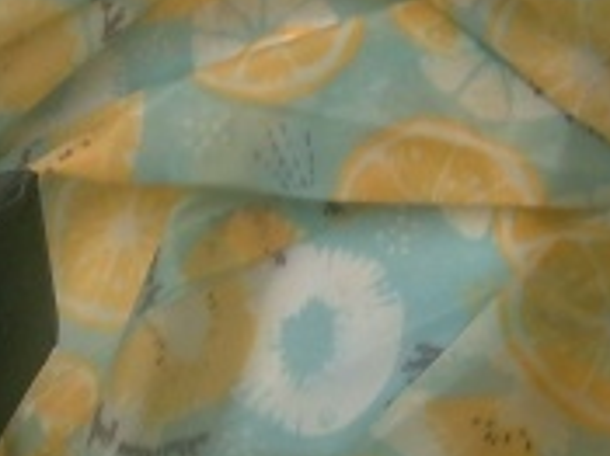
- Give an estimate of the distance between pixel x=1, y=388 and pixel x=54, y=377.
A. 11.4 centimeters
B. 2.6 centimeters
C. 1.3 centimeters
D. 5.5 centimeters
- A
- How far is pixel x=1, y=388 from where the picture was taken?
A. 13.5 centimeters
B. 8.5 centimeters
- B
- What is the depth value of pixel x=54, y=377?
A. 19.3 centimeters
B. 6.3 centimeters
C. 11.1 centimeters
- A
- Calculate the distance from pixel x=245, y=318 to pixel x=392, y=248.
A. 2.4 centimeters
B. 1.4 centimeters
C. 4.1 centimeters
- C
- Estimate the camera's range to pixel x=78, y=269.
A. 34.3 centimeters
B. 20.5 centimeters
C. 12.3 centimeters
- B
- Where along the depth axis is pixel x=458, y=241, counting from the camera?
A. 18.7 centimeters
B. 9.0 centimeters
C. 38.9 centimeters
- A
- How far is pixel x=245, y=318 from me, looking through this camera?
A. 164.2 centimeters
B. 19.1 centimeters
C. 80.1 centimeters
D. 39.1 centimeters
- B
- How far from the camera would you say pixel x=392, y=248 is?
A. 11.8 centimeters
B. 19.1 centimeters
- B
